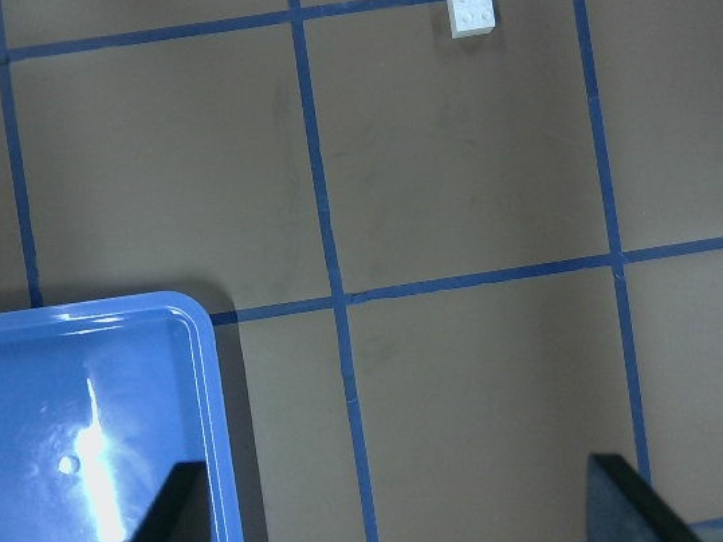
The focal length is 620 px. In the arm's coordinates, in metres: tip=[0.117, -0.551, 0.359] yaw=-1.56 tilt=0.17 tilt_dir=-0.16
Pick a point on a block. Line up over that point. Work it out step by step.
Block: at (471, 6)
Where the gripper would land: (351, 342)
Offset right in the image ≈ 0.100 m
Offset up in the image ≈ 0.270 m
Image right, in the arm's axes = (cos(yaw), sin(yaw)) = (cos(-1.56), sin(-1.56)) = (0.011, -1.000)
Image up, in the arm's axes = (-sin(yaw), cos(yaw)) = (1.000, 0.011)
Move = offset right × image right + offset up × image up = 0.100 × (0.011, -1.000) + 0.270 × (1.000, 0.011) = (0.271, -0.097) m
New position = tip + move = (0.117, -0.551) + (0.271, -0.097) = (0.388, -0.648) m
Distance to move = √(0.271² + (-0.097)²) = 0.288 m
Lined up before moving (within 0.02 m)? 0.288 ≥ 0.02, so no
